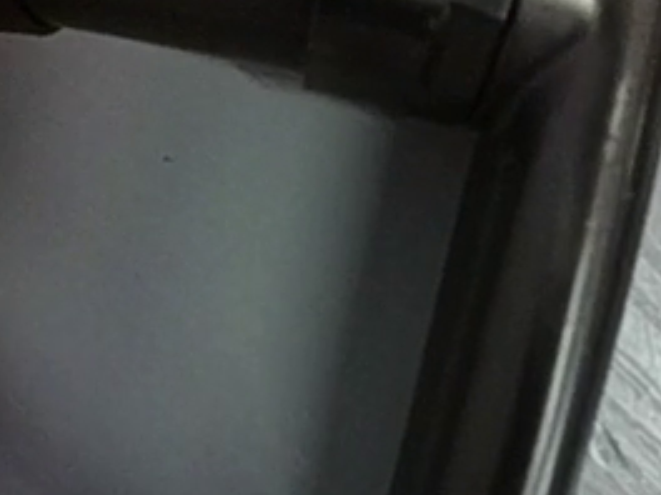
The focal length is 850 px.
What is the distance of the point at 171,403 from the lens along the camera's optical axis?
91mm

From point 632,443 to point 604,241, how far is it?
3.5 cm

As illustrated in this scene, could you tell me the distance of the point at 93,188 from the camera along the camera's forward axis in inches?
3.54

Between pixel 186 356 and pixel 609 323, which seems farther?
pixel 186 356

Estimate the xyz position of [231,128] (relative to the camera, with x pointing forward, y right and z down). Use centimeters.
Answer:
(8.9, -1.0, -1.3)

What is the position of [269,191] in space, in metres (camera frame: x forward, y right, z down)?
(0.090, -0.006, -0.006)

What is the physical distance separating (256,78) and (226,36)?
0.020 m

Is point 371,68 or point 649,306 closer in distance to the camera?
point 371,68

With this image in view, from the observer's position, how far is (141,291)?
9.0cm

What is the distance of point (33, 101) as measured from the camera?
0.294ft

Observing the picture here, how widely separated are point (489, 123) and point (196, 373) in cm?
4.2

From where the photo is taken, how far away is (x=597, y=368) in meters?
0.068

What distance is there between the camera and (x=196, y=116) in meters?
0.089

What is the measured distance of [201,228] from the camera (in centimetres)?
9.0

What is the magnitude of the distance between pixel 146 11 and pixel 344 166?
2.9 centimetres

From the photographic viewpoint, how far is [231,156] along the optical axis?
0.294 ft

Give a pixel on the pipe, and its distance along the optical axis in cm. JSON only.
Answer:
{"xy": [504, 453], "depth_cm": 6.7}
